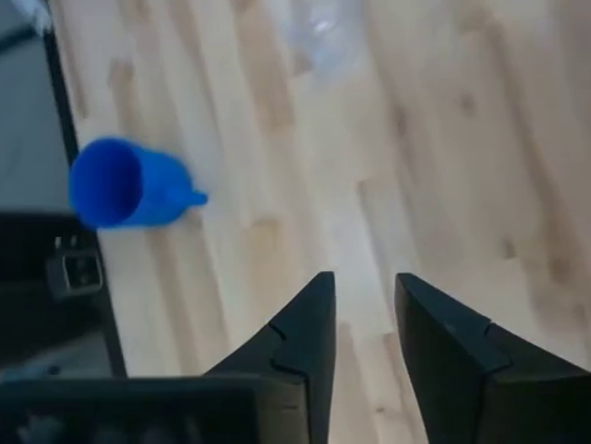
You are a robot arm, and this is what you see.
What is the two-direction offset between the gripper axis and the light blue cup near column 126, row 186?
left by 245 mm and down by 65 mm

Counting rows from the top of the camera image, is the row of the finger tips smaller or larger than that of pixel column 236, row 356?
smaller

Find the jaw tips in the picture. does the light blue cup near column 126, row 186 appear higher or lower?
higher

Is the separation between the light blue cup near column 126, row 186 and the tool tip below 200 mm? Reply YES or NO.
NO

